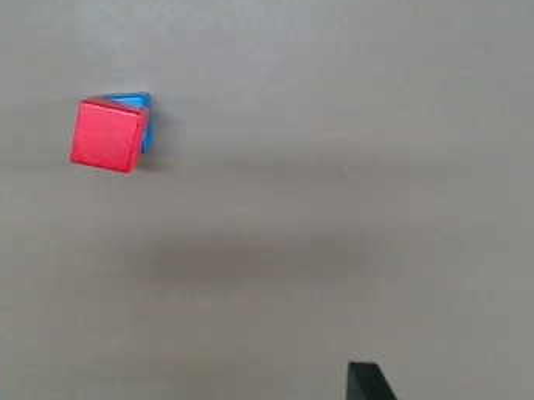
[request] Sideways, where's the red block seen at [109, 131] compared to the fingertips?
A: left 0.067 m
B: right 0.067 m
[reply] A
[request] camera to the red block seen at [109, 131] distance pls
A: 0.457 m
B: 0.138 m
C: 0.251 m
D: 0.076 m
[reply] A
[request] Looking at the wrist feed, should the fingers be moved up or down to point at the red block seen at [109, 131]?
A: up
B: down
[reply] A
